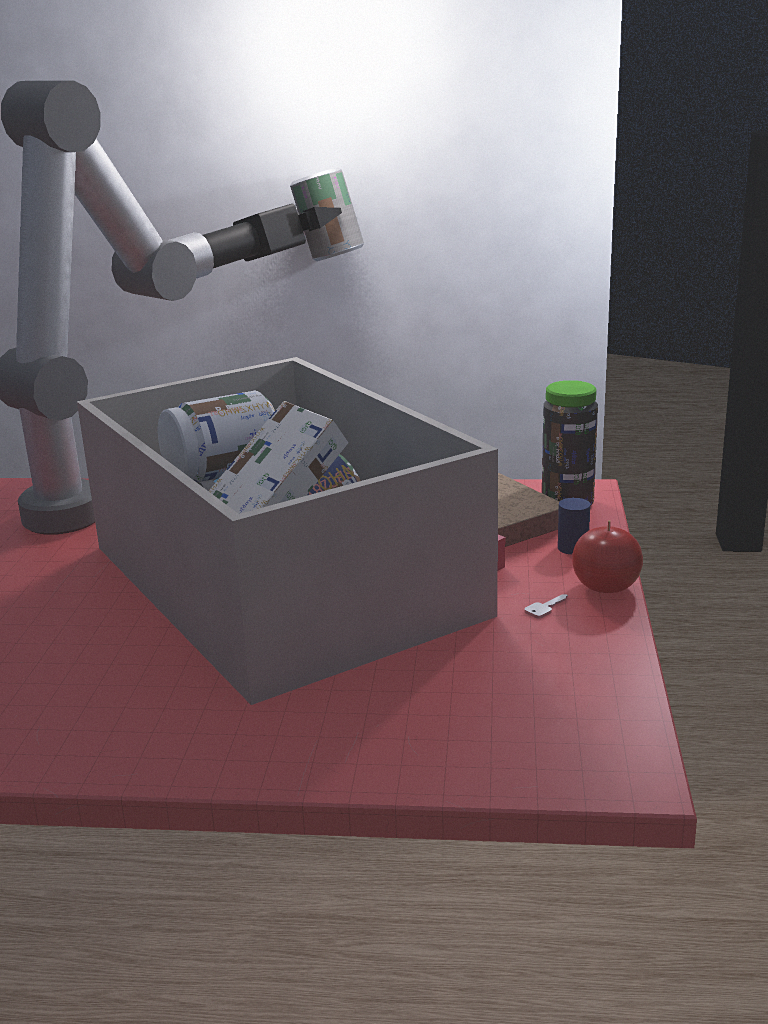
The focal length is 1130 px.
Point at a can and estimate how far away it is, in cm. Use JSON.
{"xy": [338, 228], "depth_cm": 152.5}
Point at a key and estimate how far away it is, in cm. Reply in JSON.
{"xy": [544, 608], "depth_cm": 108.2}
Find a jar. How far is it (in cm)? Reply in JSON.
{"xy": [211, 432], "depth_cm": 107.3}
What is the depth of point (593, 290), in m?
1.604
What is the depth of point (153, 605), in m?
1.125
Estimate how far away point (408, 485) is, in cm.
96.9
